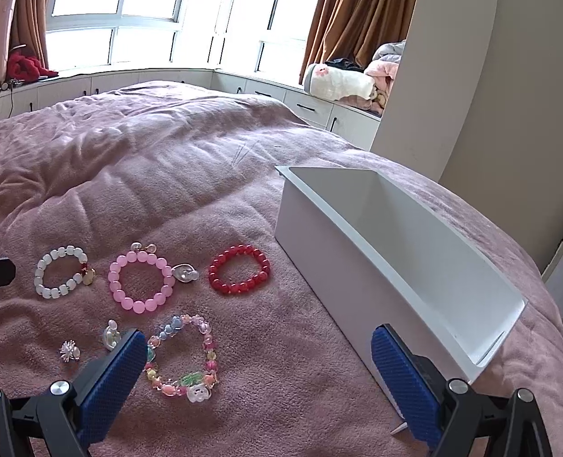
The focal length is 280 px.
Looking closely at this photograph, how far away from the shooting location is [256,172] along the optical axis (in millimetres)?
489

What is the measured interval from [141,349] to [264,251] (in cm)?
24.4

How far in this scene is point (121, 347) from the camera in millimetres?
81

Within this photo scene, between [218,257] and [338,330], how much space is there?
152 mm

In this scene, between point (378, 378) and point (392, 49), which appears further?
point (392, 49)

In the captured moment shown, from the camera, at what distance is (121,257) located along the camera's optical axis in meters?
0.26

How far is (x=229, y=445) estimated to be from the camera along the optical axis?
155 millimetres

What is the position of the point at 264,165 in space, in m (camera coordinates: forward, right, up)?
(0.513, -0.031, 0.118)

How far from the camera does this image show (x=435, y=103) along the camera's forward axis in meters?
1.05

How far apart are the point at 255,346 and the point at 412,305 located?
139mm

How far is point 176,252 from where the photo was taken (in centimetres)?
29.2

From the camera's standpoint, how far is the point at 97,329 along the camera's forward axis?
19.5cm

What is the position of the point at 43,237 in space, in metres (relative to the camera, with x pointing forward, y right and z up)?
(0.232, -0.271, -0.004)

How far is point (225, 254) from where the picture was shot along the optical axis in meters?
0.31

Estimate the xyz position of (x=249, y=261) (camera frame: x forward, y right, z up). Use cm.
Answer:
(31.6, -3.7, -3.8)

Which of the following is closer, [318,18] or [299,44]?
[318,18]

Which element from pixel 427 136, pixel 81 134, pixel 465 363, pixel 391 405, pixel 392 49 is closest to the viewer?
pixel 465 363

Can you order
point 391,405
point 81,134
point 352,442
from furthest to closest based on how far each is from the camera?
point 81,134 > point 391,405 > point 352,442

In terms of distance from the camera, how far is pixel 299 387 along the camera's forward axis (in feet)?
0.67

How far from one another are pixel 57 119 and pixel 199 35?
2.41m

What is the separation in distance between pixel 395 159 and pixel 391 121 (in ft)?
0.62

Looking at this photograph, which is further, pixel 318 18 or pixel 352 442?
pixel 318 18

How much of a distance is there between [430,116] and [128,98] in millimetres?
1267
